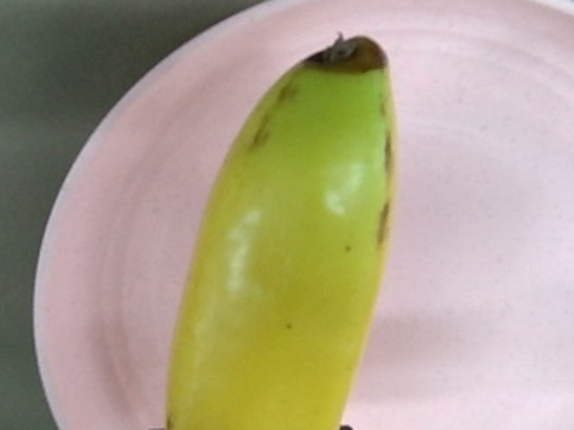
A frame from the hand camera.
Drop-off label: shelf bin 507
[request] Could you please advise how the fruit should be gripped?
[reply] Gently, to avoid bruising it
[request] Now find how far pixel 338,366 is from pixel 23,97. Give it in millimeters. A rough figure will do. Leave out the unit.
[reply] 115
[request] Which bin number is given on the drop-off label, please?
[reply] Bin 507
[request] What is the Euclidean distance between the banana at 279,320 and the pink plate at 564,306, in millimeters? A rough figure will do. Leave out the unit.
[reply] 108
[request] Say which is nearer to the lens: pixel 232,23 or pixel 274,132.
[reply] pixel 274,132
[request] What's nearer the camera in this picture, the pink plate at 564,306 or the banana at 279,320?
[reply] banana
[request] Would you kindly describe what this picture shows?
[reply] A yellow-green banana with a few dark marks is seen up close over a pink plate on a dark grey surface.
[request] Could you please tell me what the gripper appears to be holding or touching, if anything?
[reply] Possibly the banana, but it's unclear
